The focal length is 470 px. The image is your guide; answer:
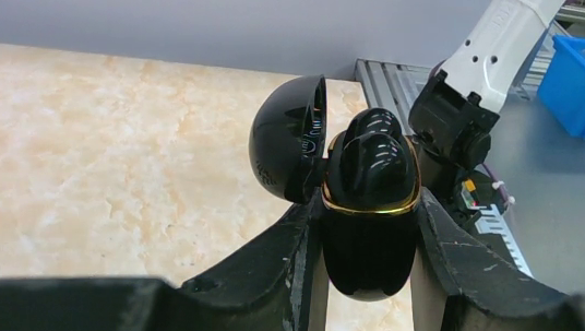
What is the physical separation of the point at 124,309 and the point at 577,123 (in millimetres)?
819

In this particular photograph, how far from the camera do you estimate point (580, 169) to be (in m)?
0.65

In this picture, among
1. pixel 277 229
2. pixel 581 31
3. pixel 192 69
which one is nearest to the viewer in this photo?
pixel 277 229

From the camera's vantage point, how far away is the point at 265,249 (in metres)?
0.10

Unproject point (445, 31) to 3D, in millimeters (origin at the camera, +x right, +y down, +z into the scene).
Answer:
(264, -232, 774)

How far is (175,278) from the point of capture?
452 mm

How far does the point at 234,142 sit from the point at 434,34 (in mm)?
410

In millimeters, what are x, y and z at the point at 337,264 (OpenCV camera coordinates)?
(11, 23, 111)

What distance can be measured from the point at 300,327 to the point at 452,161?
44.0 centimetres

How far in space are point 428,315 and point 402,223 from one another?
0.91 inches

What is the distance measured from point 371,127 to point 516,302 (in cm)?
5.7

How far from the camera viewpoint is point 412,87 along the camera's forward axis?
766 mm

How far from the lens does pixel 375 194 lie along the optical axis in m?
0.10

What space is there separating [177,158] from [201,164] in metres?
0.03

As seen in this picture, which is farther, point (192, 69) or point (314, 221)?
point (192, 69)

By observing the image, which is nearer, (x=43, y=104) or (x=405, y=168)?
(x=405, y=168)

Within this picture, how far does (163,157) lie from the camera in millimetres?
568

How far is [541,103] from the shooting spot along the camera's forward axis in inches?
30.93

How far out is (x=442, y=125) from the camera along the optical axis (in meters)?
0.47

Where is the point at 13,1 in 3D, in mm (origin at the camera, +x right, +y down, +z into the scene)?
(-390, -234, 720)

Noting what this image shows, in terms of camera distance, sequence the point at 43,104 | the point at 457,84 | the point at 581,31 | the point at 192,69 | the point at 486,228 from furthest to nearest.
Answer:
the point at 581,31 → the point at 192,69 → the point at 43,104 → the point at 486,228 → the point at 457,84

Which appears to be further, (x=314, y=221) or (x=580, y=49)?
(x=580, y=49)

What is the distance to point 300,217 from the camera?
11.4 cm
